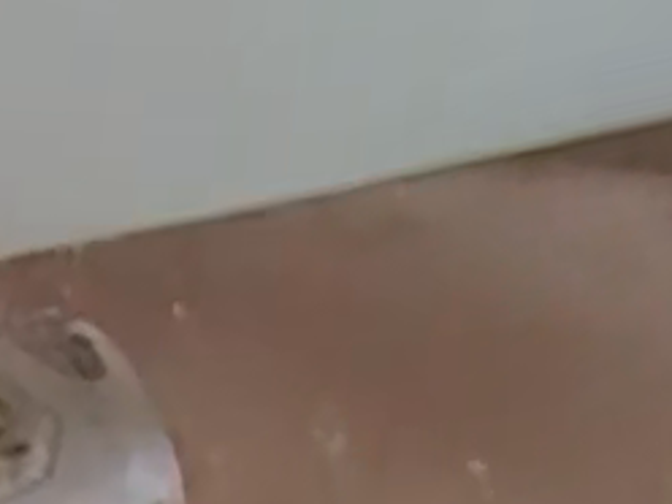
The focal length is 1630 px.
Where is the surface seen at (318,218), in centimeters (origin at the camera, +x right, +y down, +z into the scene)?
(-1.1, -2.1, 98.8)

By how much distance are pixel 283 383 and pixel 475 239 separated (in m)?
0.153

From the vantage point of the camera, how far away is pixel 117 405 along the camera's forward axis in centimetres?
81.0

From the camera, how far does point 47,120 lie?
50.0cm

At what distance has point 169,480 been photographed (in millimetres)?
755

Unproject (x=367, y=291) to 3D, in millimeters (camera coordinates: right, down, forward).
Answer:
(18, 23, 960)

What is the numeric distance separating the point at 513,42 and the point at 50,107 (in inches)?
5.89

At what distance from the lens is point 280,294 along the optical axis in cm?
96.2

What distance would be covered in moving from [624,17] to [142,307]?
1.562ft

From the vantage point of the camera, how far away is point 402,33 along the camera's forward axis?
50.5 cm

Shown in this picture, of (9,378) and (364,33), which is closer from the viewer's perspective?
(364,33)

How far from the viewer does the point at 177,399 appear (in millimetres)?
911

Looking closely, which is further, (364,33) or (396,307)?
(396,307)

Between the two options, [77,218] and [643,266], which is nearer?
[77,218]

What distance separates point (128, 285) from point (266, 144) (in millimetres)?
430

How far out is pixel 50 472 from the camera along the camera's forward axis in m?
0.753

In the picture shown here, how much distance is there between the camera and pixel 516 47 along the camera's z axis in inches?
20.88

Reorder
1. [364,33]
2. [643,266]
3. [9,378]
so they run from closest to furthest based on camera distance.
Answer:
1. [364,33]
2. [9,378]
3. [643,266]

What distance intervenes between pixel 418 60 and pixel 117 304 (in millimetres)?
467

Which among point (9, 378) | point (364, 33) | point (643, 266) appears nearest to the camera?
point (364, 33)

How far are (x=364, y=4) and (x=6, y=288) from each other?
0.502 metres

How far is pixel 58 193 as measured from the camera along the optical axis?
0.529 meters

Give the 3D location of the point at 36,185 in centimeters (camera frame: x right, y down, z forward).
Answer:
(-9.7, -2.1, 52.3)
